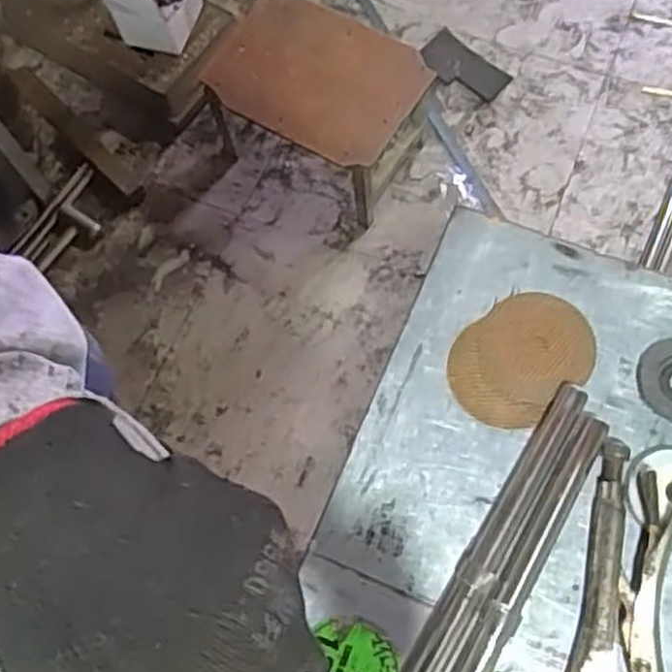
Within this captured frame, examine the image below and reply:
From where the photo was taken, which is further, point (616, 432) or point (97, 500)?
point (616, 432)

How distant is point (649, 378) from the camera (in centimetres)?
53.9

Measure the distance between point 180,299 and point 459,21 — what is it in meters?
0.939

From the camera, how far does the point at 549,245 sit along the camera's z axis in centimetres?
58.1

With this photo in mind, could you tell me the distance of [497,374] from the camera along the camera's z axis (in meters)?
0.547

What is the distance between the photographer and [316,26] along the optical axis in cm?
143.3

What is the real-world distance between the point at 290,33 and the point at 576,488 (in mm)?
1182

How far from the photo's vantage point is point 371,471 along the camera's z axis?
53.1 cm

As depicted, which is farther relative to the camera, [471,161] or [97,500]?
[471,161]

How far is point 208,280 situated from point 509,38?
910 mm

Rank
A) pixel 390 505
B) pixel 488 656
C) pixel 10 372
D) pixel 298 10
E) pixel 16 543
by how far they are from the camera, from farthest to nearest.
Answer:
pixel 298 10
pixel 390 505
pixel 488 656
pixel 10 372
pixel 16 543

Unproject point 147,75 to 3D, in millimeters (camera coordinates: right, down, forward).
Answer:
(-404, -561, 1652)

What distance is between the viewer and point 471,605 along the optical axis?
1.575ft

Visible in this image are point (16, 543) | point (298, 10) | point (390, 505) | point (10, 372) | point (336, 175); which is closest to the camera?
point (16, 543)

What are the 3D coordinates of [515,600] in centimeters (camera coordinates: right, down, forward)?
(11.2, 16.5, 47.6)

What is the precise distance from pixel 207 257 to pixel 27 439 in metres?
1.349

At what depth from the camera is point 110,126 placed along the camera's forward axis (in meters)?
1.764

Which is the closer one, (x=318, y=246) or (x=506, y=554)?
(x=506, y=554)

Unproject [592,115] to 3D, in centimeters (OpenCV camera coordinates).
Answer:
(56.6, -48.7, 165.7)

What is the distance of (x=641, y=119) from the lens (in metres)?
1.645

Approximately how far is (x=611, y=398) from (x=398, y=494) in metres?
0.167

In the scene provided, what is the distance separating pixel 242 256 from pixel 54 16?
30.14 inches

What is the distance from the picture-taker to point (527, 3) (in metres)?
1.793
